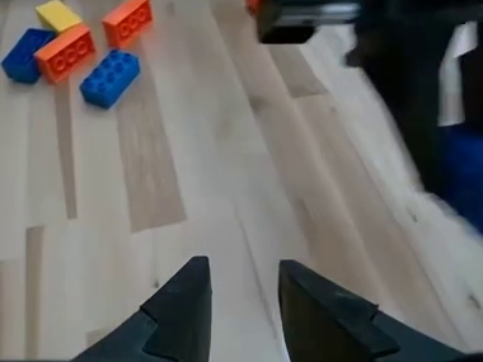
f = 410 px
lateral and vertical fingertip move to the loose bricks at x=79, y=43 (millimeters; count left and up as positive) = [150, 62]
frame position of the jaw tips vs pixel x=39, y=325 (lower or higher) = higher
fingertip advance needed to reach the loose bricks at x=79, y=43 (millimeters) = 383
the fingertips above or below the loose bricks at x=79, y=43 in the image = below
